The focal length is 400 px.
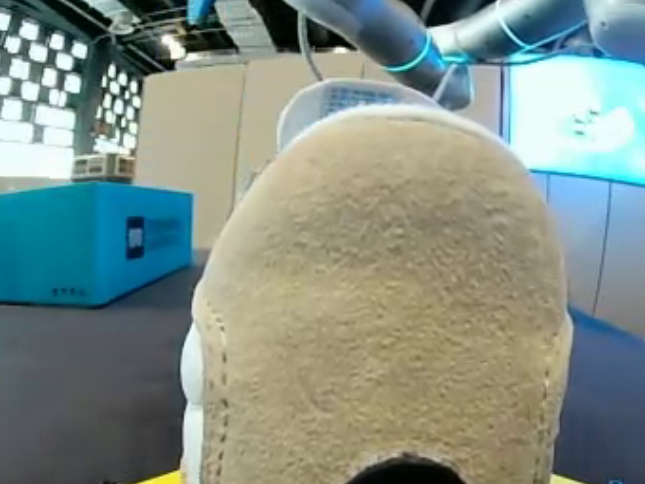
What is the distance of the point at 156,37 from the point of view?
536.4 cm

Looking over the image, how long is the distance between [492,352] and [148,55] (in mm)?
7202

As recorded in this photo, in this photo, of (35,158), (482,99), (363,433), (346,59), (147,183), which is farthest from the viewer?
(35,158)

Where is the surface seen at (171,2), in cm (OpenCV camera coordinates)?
(-216.6, -344.8, 466.4)

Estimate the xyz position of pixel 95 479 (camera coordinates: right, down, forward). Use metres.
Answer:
(-0.100, 0.093, 0.128)

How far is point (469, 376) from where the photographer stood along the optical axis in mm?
61

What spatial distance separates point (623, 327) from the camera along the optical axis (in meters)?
2.075

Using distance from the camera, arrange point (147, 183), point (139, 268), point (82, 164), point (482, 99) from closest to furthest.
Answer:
point (139, 268)
point (482, 99)
point (147, 183)
point (82, 164)

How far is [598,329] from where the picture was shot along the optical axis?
1.318 ft

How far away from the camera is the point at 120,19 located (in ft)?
15.376

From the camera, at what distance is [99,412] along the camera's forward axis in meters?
0.183

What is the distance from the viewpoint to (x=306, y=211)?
69mm

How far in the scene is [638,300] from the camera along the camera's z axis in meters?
2.036

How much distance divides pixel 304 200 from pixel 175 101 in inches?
112.73

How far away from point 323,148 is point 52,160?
6.403 meters

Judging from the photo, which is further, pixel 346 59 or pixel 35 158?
pixel 35 158

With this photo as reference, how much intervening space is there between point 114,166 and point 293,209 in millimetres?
4478

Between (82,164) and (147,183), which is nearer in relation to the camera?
(147,183)

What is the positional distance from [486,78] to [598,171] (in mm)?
833

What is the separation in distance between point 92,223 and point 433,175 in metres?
0.423

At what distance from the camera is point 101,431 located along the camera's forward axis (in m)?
0.165

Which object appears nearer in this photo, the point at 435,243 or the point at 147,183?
the point at 435,243

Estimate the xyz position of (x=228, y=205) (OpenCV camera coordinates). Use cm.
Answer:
(-60.0, -24.1, 252.7)
